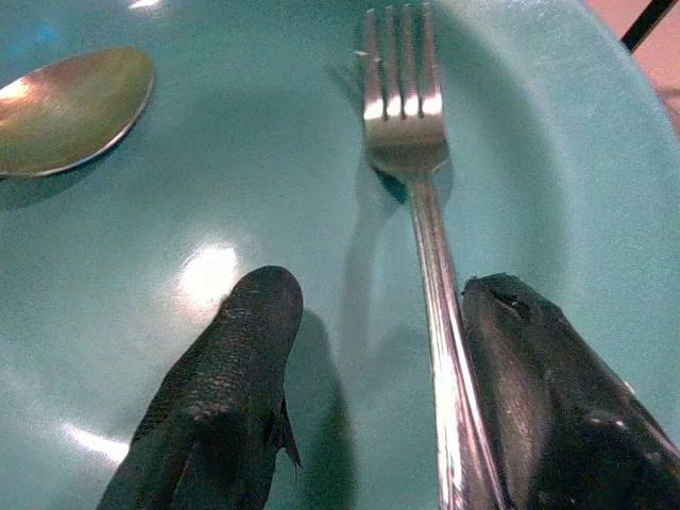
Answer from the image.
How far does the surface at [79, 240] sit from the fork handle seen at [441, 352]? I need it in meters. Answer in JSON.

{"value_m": 0.10}

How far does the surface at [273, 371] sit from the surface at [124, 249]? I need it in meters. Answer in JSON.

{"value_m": 0.07}

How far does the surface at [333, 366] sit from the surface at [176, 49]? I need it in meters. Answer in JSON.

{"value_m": 0.11}

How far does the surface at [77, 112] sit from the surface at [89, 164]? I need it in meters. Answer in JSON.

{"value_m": 0.02}

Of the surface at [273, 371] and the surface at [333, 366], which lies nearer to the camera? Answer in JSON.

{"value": "surface at [273, 371]"}

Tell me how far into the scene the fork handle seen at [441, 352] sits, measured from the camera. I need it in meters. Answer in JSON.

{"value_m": 0.09}

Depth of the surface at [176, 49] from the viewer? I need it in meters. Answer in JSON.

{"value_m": 0.14}

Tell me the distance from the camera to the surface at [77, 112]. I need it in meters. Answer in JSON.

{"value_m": 0.13}

